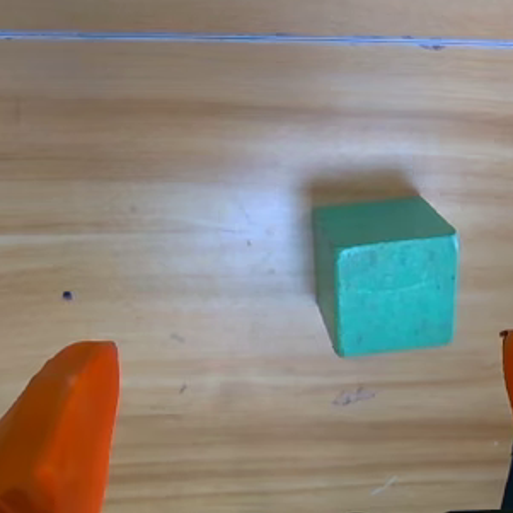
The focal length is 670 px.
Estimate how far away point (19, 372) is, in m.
0.261
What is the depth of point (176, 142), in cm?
22.8
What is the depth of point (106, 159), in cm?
22.8
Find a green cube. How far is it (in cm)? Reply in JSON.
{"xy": [384, 254], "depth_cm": 20.9}
